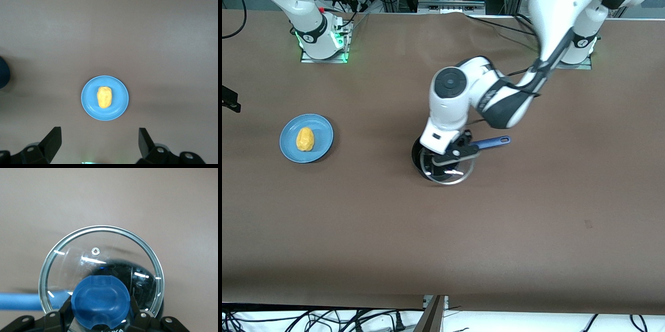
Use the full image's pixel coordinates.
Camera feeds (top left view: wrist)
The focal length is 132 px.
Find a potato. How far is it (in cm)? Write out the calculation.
Location: (104, 97)
Opposite edges: (104, 86), (104, 108)
Span in pixels = 108 − 86 = 22 px
Physical span ≈ 8.6 cm
Depth = focal length × physical span / span in pixels = 132 × 8.6 / 22 = 51.6 cm
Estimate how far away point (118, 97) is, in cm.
56.2
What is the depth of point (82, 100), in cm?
56.1
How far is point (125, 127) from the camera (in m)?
0.597
